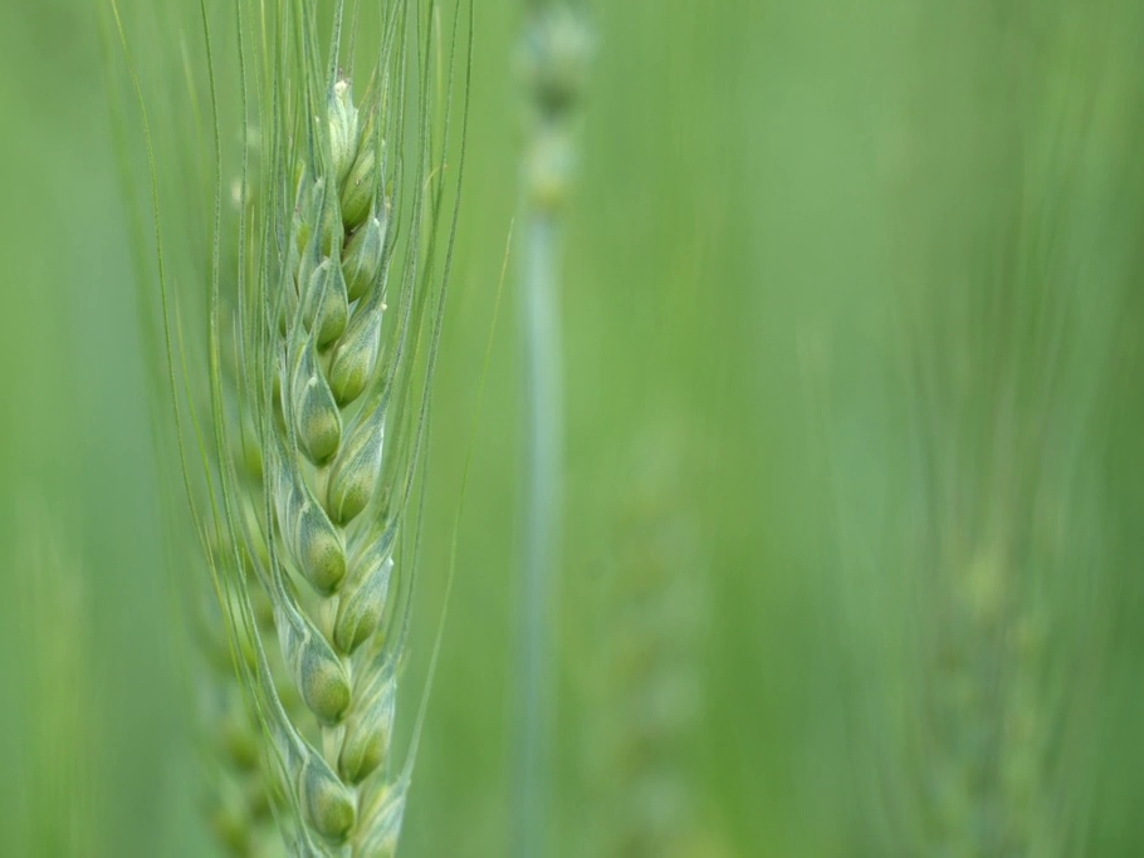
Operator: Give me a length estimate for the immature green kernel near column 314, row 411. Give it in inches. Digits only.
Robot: 0.4
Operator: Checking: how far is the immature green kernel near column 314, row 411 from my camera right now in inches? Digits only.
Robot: 7.8
